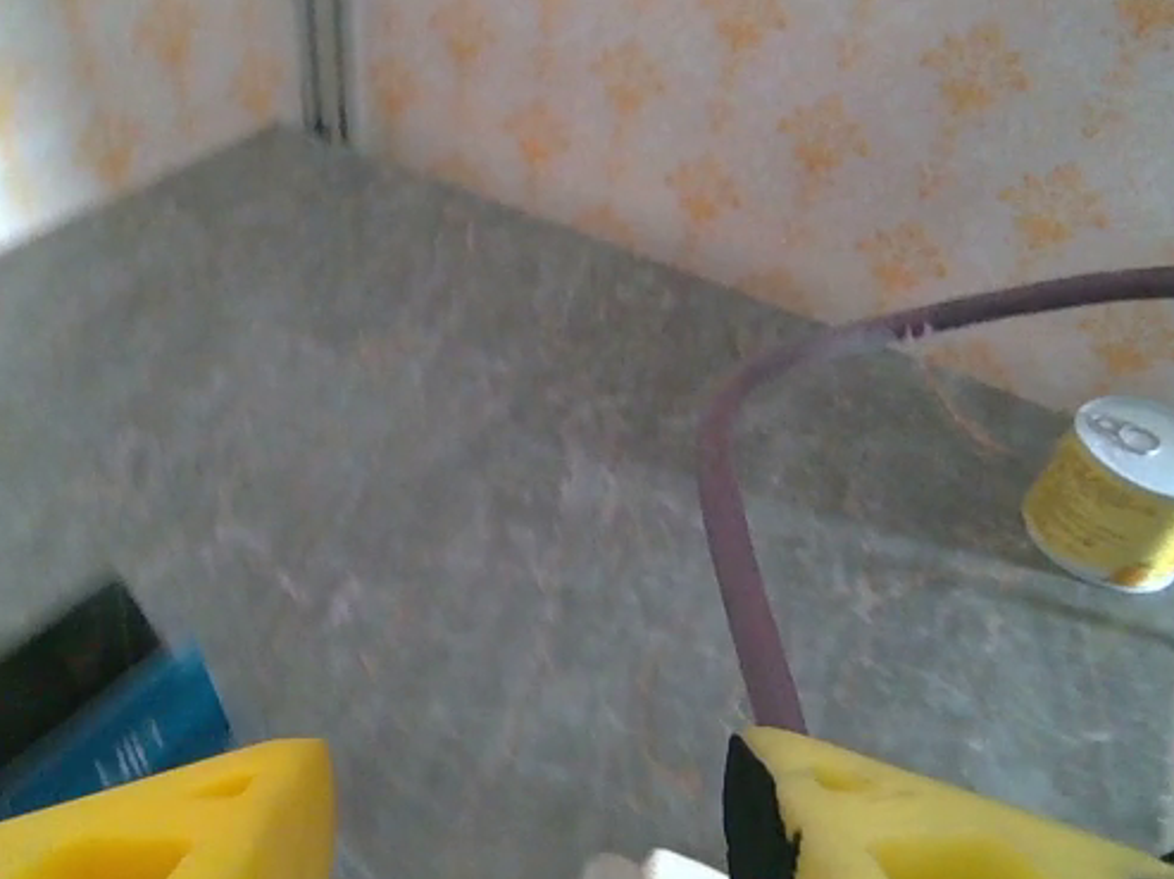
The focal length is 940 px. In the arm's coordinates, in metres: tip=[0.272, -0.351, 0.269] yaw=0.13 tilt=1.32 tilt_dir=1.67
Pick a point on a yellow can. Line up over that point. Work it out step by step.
Yellow can: pixel (1139, 494)
Going straight down, the gripper lands: below the image
Offset right in the image ≈ 0.300 m
Offset up in the image ≈ 0.258 m
Image right, in the arm's axes = (cos(yaw), sin(yaw)) = (cos(0.13), sin(0.13)) = (0.992, 0.130)
Image up, in the arm's axes = (-sin(yaw), cos(yaw)) = (-0.130, 0.992)
Move = offset right × image right + offset up × image up = 0.300 × (0.992, 0.130) + 0.258 × (-0.130, 0.992) = (0.264, 0.295) m
New position = tip + move = (0.272, -0.351) + (0.264, 0.295) = (0.536, -0.056) m
Distance to move = √(0.264² + 0.295²) = 0.396 m
Lined up to begin with (within 0.02 m)? 0.396 ≥ 0.02, so no
